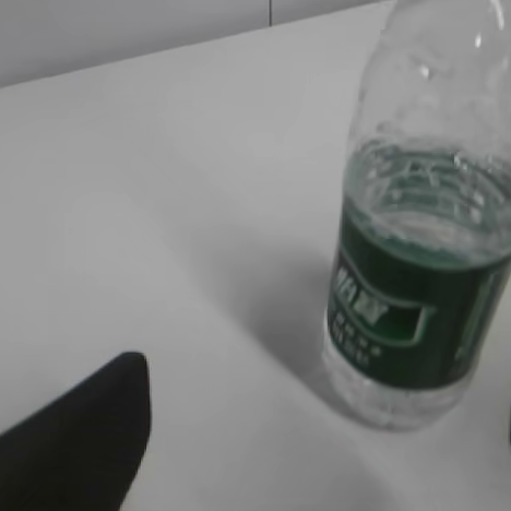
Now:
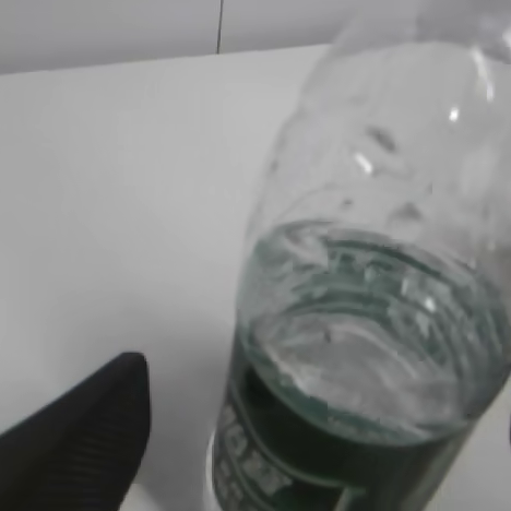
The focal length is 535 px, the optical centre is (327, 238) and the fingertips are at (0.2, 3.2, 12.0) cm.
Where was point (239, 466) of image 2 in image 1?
[351, 309]
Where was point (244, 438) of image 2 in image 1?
[353, 286]
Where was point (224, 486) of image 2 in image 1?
[340, 332]
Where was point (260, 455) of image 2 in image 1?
[365, 293]
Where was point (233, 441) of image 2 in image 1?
[345, 293]
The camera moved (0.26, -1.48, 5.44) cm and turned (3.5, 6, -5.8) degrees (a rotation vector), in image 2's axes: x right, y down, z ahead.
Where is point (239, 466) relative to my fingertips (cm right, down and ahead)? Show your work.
In image 1: (351, 309)
Lens distortion: small
Corrected for the turn = (351, 309) rotated by (-3.5, -6, 5.8) degrees = (286, 342)
Shift in y = 342 − 466 = -124 px
Pixels from centre = 342 − 238 = 104 px
Depth = (focal length × move down − pixels from centre × move ahead) / shift = (535 × (-1.48) − 104 × 5.44) / (-124) = (-791.8 − 565.76) / (-124) = -1357.56 / (-124) = 10.9 cm
Right of the camera = (x − centre x) × depth / focal length = (239 − 327) × 10.9 / 535 = -1.8 cm
Down from the camera = (y − centre y) × depth / focal length = (466 − 238) × 10.9 / 535 = 4.6 cm
From the fingertips = (right, down, depth) − fingertips = (-1.8, 4.6, 10.9) − (0.2, 3.2, 12.0) = (-2.0, 1.4, -1.1) cm
If I closed now, would that point be between the fingertips? maybe
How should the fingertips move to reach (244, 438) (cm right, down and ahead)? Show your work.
In image 1: (353, 286)
Lens distortion: small
Corrected for the turn = (353, 286) rotated by (-3.5, -6, 5.8) degrees = (290, 319)
Shift in y = 319 − 438 = -119 px
Pixels from centre = 319 − 238 = 81 px
Depth = (focal length × move down − pixels from centre × move ahead) / shift = (535 × (-1.48) − 81 × 5.44) / (-119) = (-791.8 − 440.64) / (-119) = -1232.44 / (-119) = 10.4 cm
Right of the camera = (x − centre x) × depth / focal length = (244 − 327) × 10.4 / 535 = -1.6 cm
Down from the camera = (y − centre y) × depth / focal length = (438 − 238) × 10.4 / 535 = 3.9 cm
From the fingertips = (right, down, depth) − fingertips = (-1.6, 3.9, 10.4) − (0.2, 3.2, 12.0) = (-1.8, 0.7, -1.6) cm
If I closed now, would that point be between the fingertips? yes
